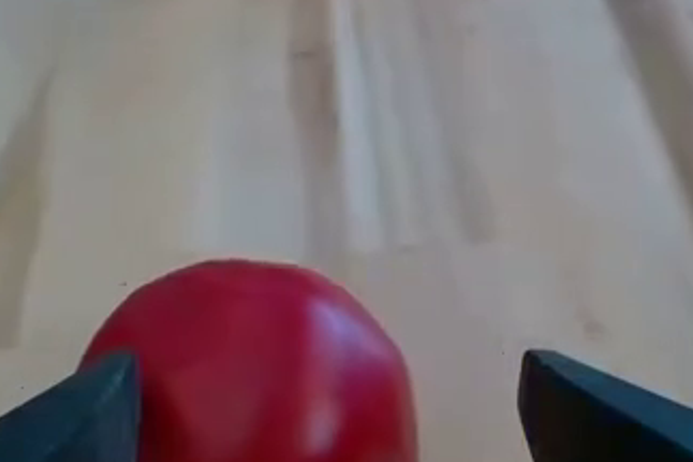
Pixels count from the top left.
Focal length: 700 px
lateral correction for the red tomato at (254, 437) = Left
